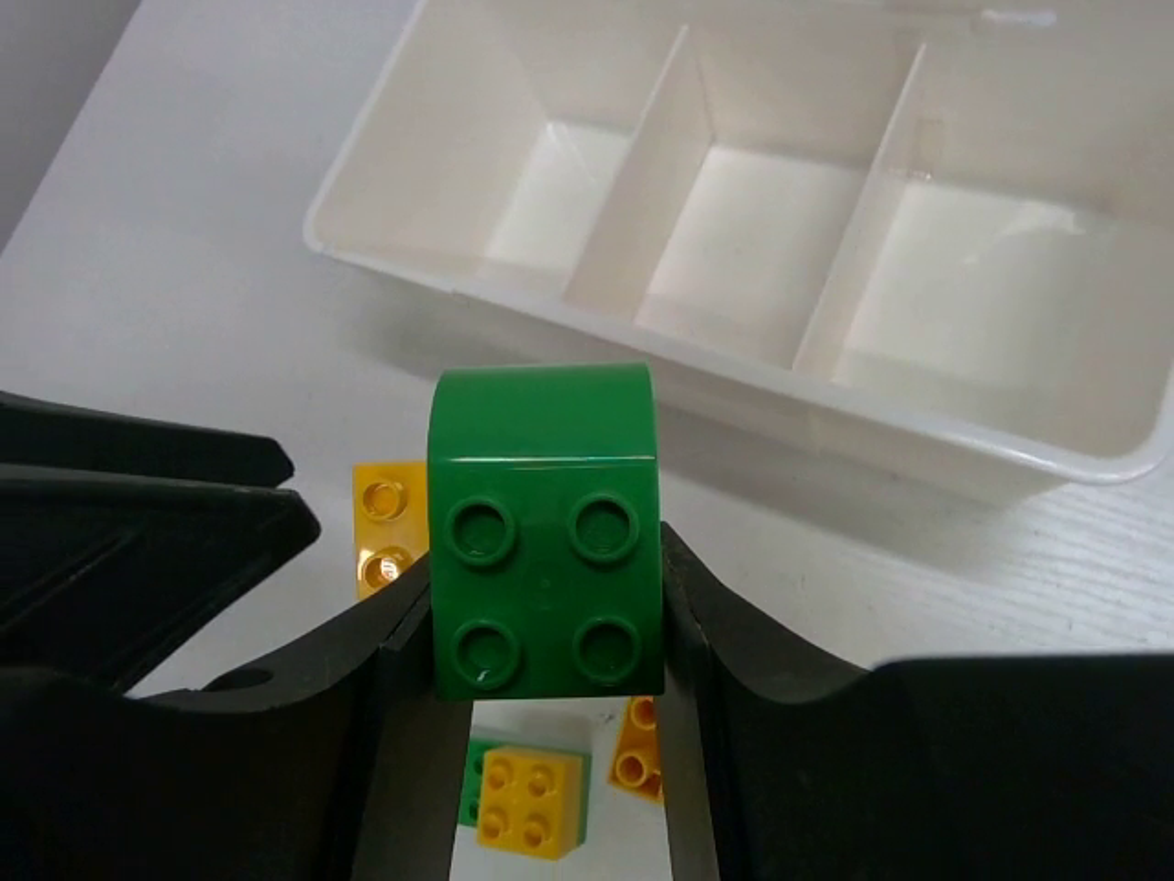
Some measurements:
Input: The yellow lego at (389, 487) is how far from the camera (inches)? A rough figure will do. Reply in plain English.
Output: 6 in or so.
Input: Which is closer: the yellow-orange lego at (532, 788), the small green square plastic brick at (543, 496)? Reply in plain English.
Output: That would be the small green square plastic brick.
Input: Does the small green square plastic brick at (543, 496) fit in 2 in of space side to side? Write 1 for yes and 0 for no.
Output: 1
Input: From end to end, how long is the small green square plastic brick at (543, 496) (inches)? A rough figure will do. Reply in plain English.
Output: That's around 2 in.
